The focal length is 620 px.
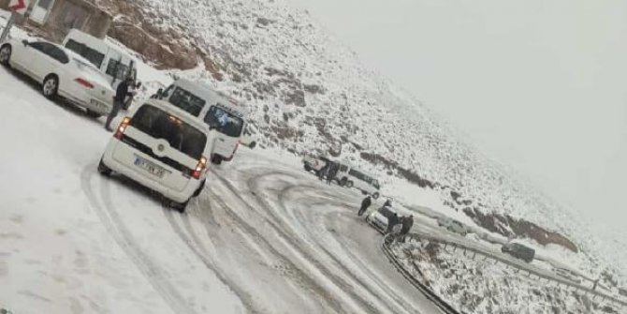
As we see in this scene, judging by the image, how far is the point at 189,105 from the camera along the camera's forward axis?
65.8 feet

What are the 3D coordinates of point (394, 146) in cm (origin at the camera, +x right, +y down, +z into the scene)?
(892, -113, 6781)

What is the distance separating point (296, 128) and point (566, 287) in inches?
882

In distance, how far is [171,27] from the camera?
44031 millimetres

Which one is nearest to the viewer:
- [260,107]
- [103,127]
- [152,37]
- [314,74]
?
[103,127]

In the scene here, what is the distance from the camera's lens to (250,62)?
5834 cm

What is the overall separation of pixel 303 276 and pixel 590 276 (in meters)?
54.4

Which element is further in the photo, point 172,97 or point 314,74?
point 314,74

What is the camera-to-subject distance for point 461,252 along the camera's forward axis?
1390 inches

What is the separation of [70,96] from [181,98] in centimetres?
431

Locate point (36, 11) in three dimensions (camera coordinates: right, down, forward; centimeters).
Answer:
(-749, -393, 1667)

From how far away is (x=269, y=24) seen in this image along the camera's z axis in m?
77.2

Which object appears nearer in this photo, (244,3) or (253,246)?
(253,246)

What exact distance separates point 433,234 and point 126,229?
97.4 feet

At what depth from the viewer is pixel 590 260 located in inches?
2645

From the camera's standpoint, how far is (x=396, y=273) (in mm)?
18688

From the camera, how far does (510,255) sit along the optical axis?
1793 inches

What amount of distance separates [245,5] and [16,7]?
214 feet

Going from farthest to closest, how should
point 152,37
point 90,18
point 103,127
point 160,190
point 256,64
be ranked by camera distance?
1. point 256,64
2. point 152,37
3. point 90,18
4. point 103,127
5. point 160,190

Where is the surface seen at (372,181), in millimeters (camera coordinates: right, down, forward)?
(4257, 1743, 44094)

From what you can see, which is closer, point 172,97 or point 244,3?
point 172,97

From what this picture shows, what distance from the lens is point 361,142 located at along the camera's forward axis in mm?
60906

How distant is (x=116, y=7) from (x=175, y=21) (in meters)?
11.2
